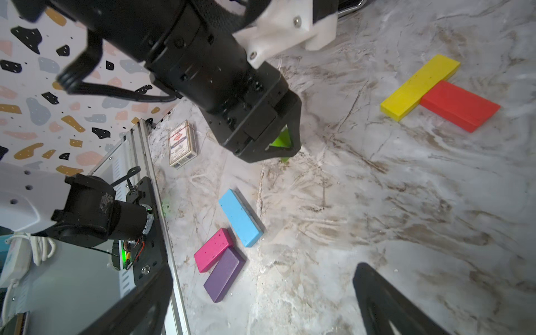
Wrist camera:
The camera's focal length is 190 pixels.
1. Set the gripper width for the long yellow block at pixel (438, 70): how wide is it? Give it in centimetres. No need to be exact.
3 cm.
2. How far does the red block at pixel (455, 103) lie from the point of view of this shot?
(1) 21 cm
(2) 10 cm
1
